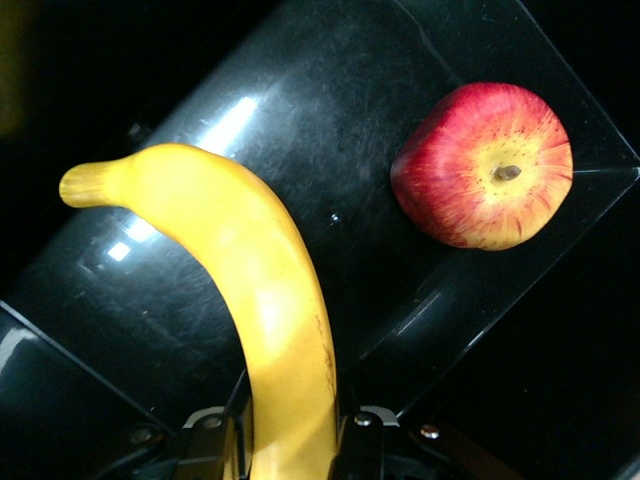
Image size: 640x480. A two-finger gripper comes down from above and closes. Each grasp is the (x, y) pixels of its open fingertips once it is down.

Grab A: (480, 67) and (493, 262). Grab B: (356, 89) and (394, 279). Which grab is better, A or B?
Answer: A

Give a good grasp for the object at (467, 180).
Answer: [[464, 67], [469, 266]]

